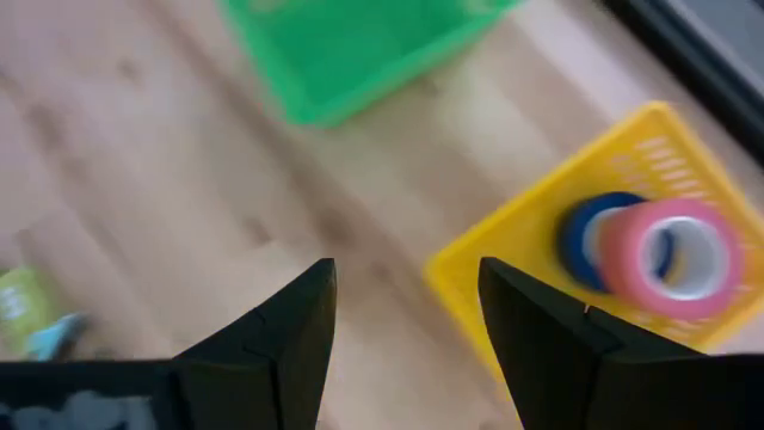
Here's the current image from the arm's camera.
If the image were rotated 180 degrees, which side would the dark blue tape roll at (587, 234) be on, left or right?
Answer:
Left
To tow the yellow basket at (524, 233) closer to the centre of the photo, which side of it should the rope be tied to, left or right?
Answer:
Left
